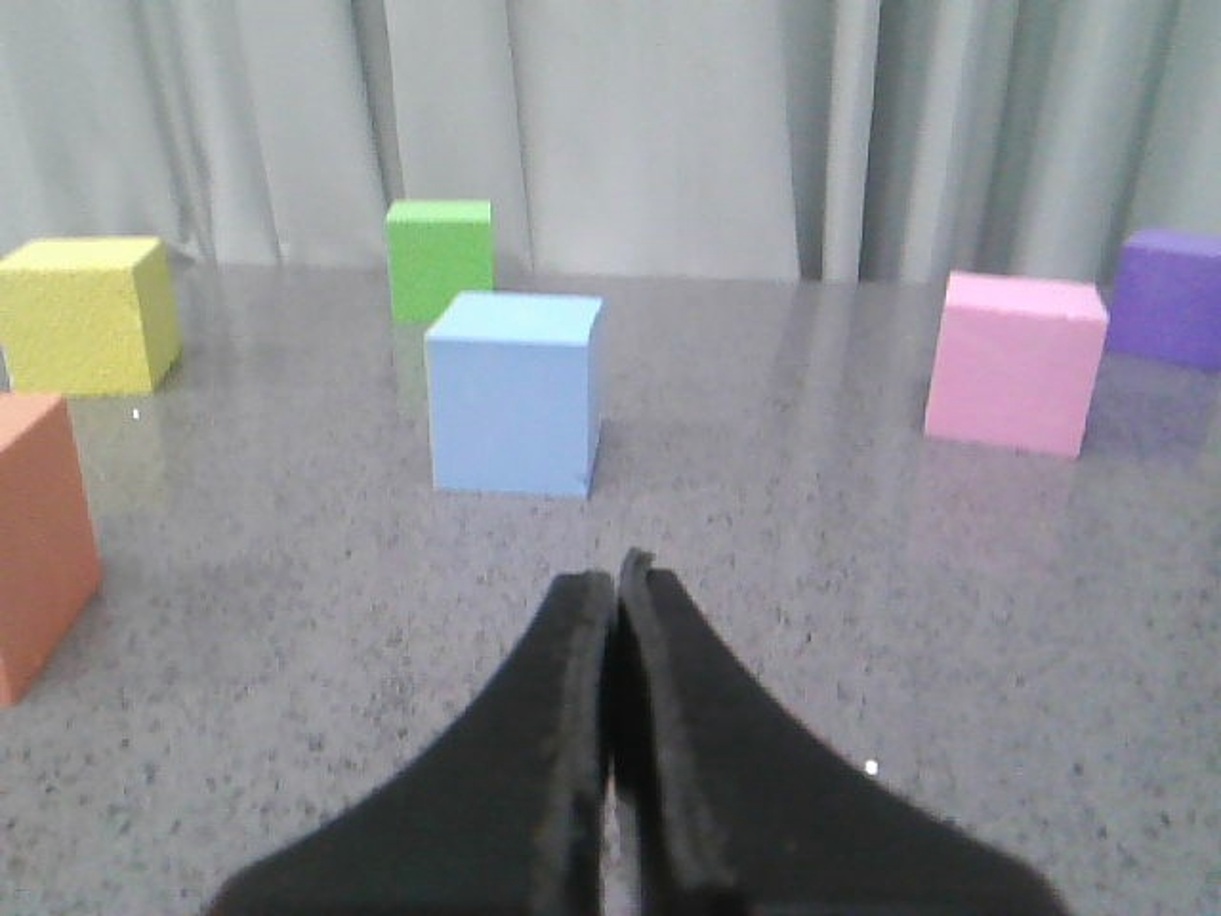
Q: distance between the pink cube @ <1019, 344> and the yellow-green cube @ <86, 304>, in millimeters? 410 millimeters
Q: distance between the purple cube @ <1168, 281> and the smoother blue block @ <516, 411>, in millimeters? 379 millimeters
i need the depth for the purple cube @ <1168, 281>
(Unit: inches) 20.0 inches
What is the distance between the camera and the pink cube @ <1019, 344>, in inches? 15.3 inches
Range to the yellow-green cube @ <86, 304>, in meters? 0.430 meters
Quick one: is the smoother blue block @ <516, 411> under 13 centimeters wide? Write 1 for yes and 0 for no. 1
